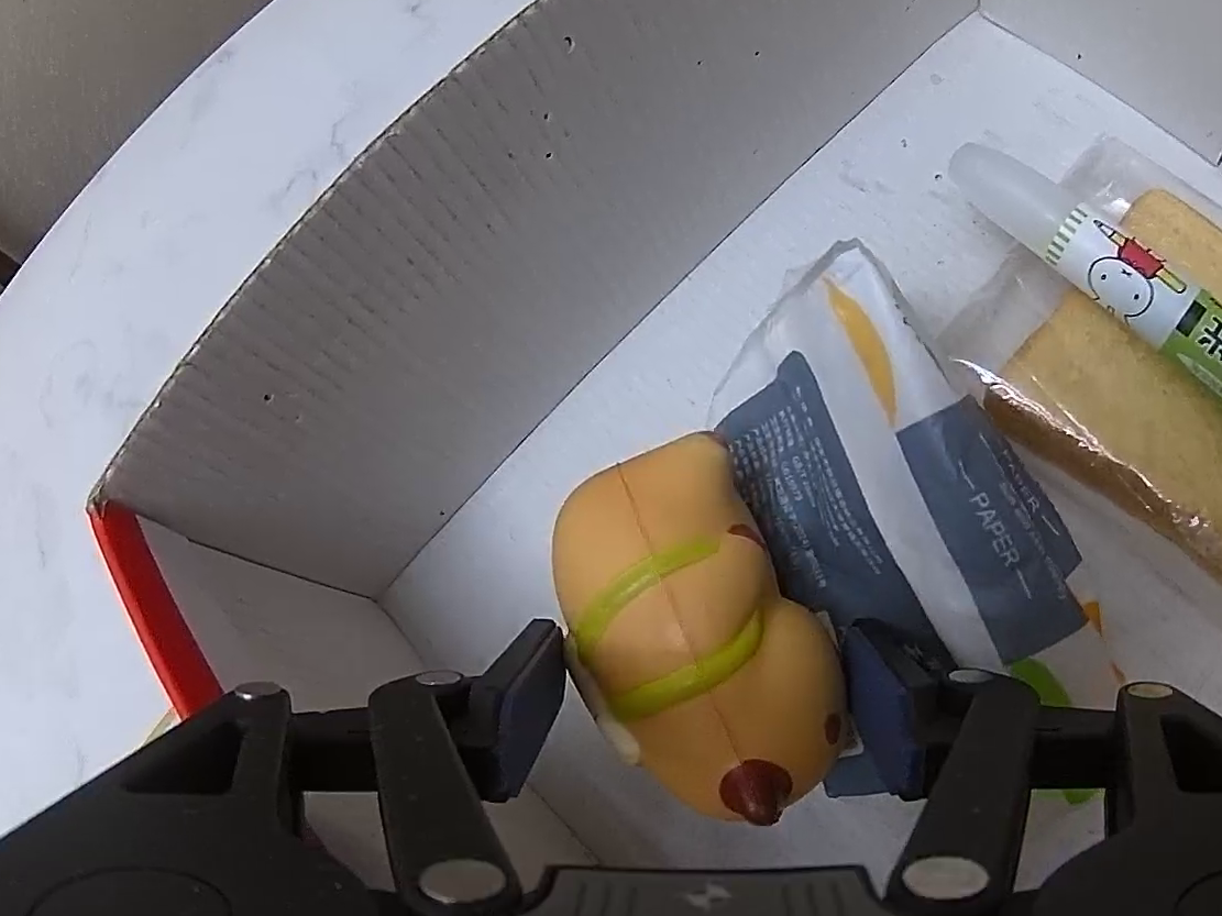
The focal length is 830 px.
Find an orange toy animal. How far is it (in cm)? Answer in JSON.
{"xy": [711, 679], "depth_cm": 13.3}
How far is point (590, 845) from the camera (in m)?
0.19
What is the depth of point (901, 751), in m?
0.10
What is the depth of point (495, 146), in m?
0.16
